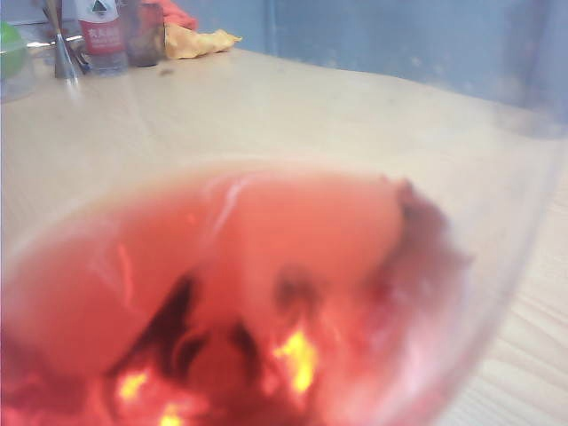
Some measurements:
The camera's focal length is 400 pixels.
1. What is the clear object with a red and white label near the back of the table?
It is a plastic bottle.
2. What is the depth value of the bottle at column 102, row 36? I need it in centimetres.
The camera sees the bottle at column 102, row 36 at a depth of 69.1 centimeters.
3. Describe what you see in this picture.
A blurry close-up of a clear container with red liquid on a light wooden table, with a few items near the far edge and a bluish-grey background.
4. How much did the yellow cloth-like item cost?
The photo can't show that.
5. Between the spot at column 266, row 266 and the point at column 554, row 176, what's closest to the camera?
Depth-wise, of the spot at column 266, row 266 and the point at column 554, row 176, the nearer is the spot at column 266, row 266.
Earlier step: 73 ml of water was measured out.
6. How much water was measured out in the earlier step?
73 ml
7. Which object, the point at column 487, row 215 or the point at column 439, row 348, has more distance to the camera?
Of the point at column 487, row 215 and the point at column 439, row 348, the more remote from the camera is the point at column 487, row 215.
